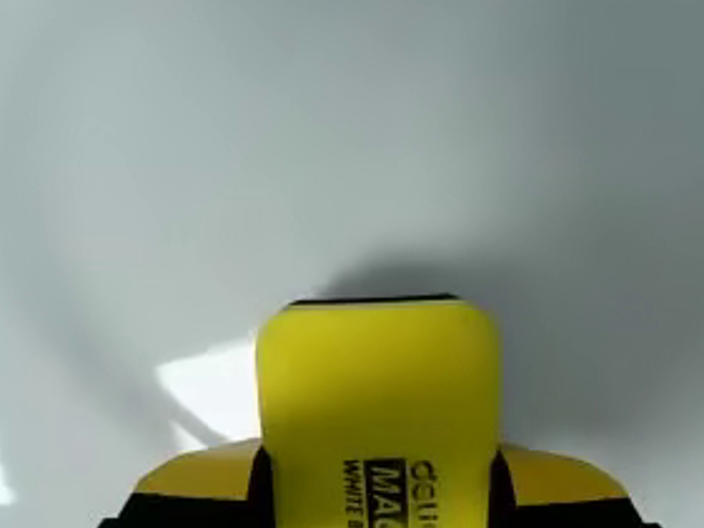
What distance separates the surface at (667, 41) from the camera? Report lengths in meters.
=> 0.131m, roughly.
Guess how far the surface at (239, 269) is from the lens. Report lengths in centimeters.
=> 14.8cm from the camera.
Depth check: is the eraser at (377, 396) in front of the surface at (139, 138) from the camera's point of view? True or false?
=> true
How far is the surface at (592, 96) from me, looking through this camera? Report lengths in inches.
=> About 5.3in.
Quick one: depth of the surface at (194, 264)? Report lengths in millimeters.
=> Roughly 150mm.
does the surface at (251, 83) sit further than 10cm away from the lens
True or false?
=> true
